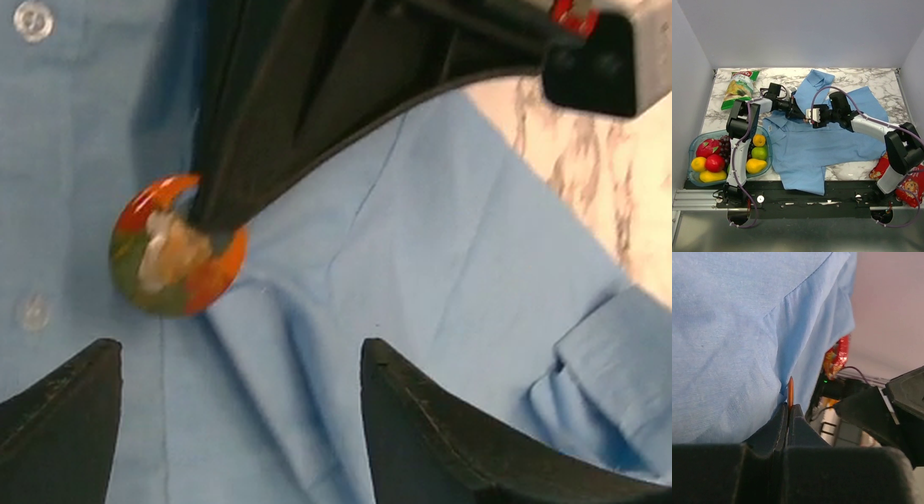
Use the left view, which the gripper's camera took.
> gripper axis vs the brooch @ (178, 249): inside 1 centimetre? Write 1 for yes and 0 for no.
0
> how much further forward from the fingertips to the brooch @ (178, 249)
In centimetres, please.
around 4.7 centimetres
